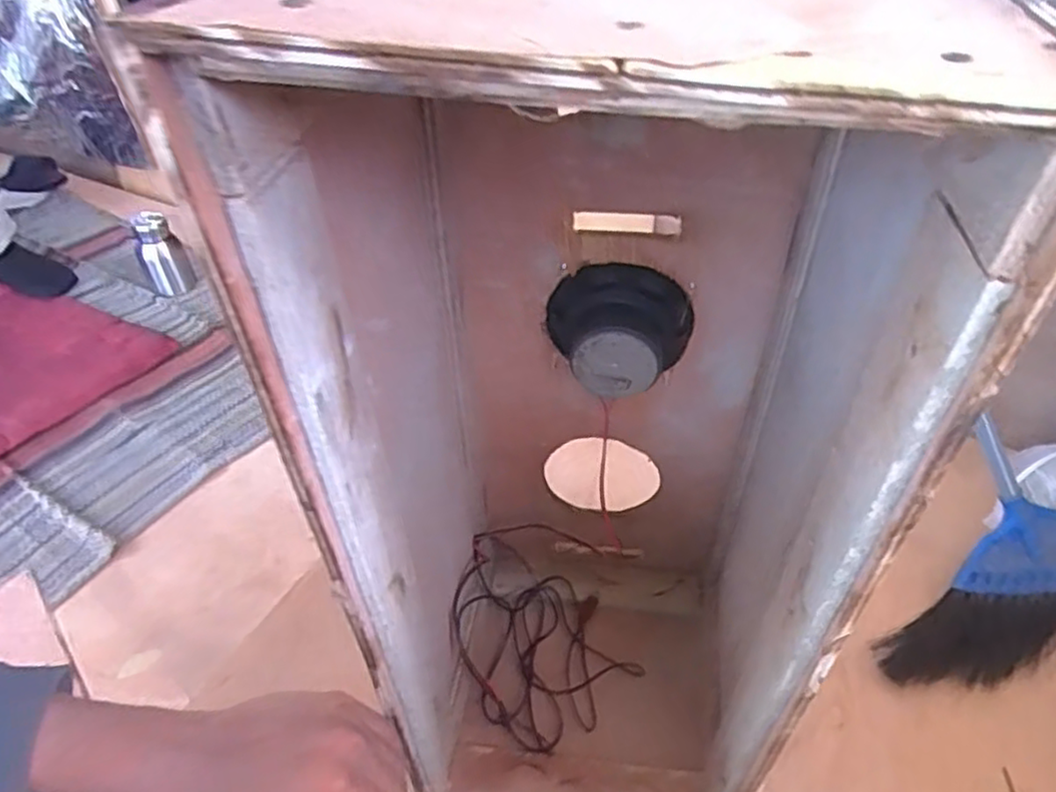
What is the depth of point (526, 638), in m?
0.620
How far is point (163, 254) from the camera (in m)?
1.136
